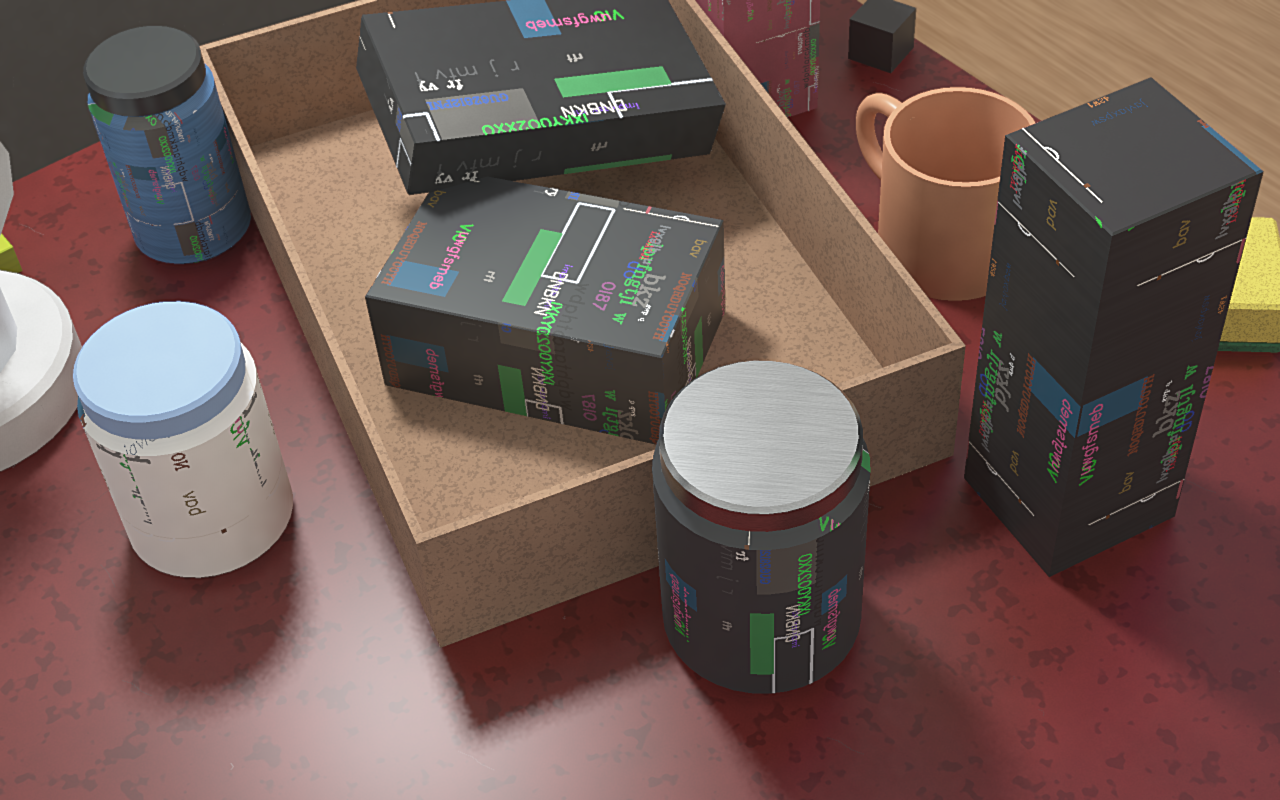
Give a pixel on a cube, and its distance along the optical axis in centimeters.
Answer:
(882, 34), 106.5 centimeters

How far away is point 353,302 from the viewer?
0.970m

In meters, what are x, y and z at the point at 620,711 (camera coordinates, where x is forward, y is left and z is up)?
(0.794, 0.008, -0.134)

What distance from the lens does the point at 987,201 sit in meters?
0.904

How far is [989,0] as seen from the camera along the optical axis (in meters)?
2.225

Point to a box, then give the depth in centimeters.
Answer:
(1103, 318), 71.1 centimeters

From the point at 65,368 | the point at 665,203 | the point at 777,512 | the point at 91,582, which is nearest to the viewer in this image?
the point at 777,512

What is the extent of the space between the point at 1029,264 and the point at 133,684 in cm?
42.8

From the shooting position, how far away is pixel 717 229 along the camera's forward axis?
2.952 feet

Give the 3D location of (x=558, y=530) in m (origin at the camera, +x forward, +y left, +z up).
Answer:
(0.799, 0.035, -0.056)

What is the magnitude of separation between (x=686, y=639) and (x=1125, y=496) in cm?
20.5

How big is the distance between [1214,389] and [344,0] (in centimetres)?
92.3

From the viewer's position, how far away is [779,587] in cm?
73.5

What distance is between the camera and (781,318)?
946 mm

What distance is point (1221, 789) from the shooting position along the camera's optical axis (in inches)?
29.69

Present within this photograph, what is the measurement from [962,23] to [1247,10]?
0.336m

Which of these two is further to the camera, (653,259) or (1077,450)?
(653,259)

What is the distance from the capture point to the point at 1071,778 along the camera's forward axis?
76.1cm

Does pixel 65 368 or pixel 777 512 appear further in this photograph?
pixel 65 368
